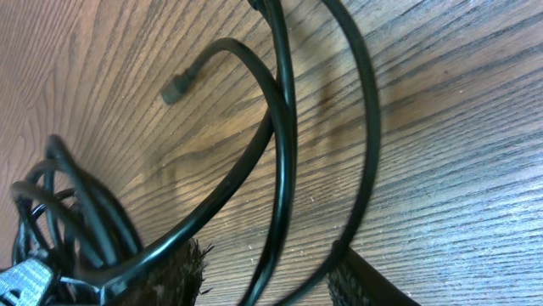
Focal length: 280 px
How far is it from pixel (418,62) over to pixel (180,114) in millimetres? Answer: 139
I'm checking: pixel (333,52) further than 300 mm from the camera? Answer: No
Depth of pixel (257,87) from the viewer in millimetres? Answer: 148
